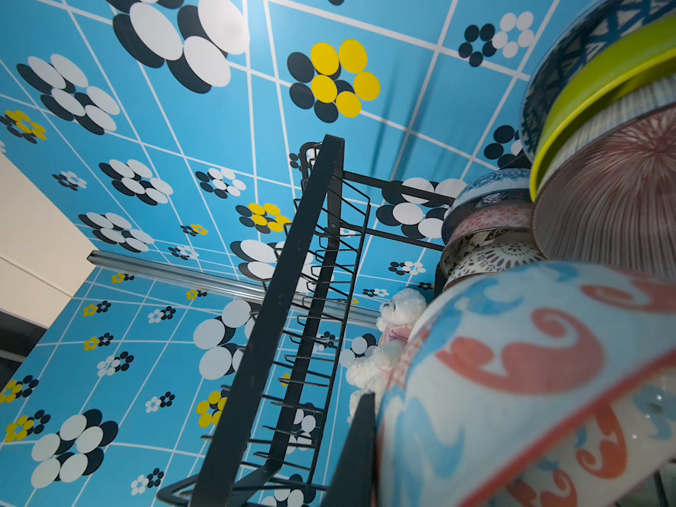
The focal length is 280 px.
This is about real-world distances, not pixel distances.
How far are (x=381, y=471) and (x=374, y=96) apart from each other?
0.361 meters

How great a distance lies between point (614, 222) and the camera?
143 millimetres

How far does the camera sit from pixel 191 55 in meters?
0.370

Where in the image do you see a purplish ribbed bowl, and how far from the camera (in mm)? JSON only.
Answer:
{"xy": [654, 189], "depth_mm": 131}

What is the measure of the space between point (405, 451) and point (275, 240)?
63.2 cm

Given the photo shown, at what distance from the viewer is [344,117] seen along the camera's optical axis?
378mm

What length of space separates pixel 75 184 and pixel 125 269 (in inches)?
11.69

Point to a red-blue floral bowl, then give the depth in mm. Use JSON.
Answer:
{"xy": [522, 372], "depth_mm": 57}

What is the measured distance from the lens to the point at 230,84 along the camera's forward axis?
386mm

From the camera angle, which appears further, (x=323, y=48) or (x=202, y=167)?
(x=202, y=167)

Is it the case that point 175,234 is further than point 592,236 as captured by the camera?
Yes

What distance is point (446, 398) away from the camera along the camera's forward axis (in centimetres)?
6.2

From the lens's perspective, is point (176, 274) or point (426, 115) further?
point (176, 274)

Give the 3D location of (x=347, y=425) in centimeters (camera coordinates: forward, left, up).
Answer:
(75.0, -3.2, -41.9)

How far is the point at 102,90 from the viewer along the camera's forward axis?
0.454 metres

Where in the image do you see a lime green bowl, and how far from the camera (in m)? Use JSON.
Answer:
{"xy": [636, 66], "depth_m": 0.095}

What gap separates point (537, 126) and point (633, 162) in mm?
53

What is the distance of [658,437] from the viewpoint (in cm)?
8.7

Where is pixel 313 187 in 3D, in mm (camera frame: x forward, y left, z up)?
(235, 18, 51)

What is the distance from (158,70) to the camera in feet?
1.312
